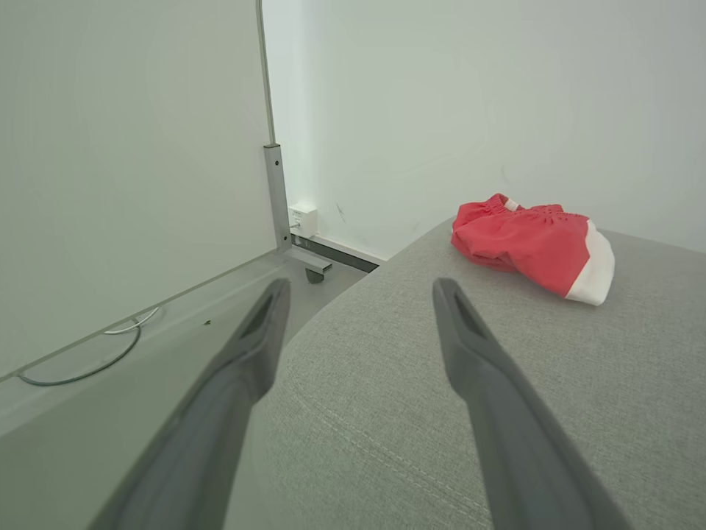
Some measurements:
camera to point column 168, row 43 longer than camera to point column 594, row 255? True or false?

true

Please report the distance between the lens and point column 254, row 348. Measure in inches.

3.1

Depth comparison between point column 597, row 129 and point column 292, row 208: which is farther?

point column 292, row 208

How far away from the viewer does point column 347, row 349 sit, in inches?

12.7

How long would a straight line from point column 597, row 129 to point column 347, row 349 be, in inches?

24.8

